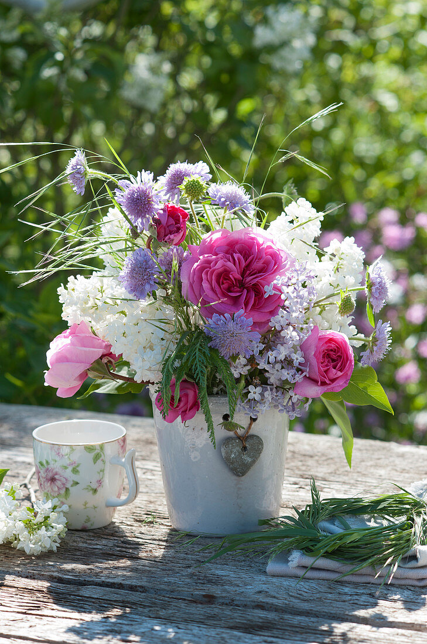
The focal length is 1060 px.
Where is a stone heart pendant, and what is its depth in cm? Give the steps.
Location: (241, 453)
Opposite edges: (226, 463), (262, 440)
Span in pixels = √((262 − 226)² + (463 − 440)²) = 43 px
Actual span ≈ 4.0 cm
Distance = focal length × actual span / span in pixels = 1060 × 4.0 / 43 = 98.6 cm
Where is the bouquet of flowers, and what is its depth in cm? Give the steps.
Location: (212, 296)
Opposite edges: (47, 229), (384, 353)
Span in pixels = √((384 − 47)² + (353 − 229)²) = 359 px
Actual span ≈ 32.4 cm
Distance = focal length × actual span / span in pixels = 1060 × 32.4 / 359 = 95.7 cm
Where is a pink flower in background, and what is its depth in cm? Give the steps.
Location: (235, 274)
Opposite edges: (181, 269), (284, 274)
Span in pixels = √((284 − 181)² + (274 − 269)²) = 103 px
Actual span ≈ 9.0 cm
Distance = focal length × actual span / span in pixels = 1060 × 9.0 / 103 = 92.6 cm
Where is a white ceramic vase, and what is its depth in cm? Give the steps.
Location: (214, 478)
Opposite edges: (160, 463), (282, 482)
Span in pixels = √((282 − 160)² + (482 − 463)²) = 123 px
Actual span ≈ 11.7 cm
Distance = focal length × actual span / span in pixels = 1060 × 11.7 / 123 = 100.8 cm
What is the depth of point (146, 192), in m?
0.920
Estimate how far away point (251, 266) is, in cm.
92.7
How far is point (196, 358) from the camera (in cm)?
90.9
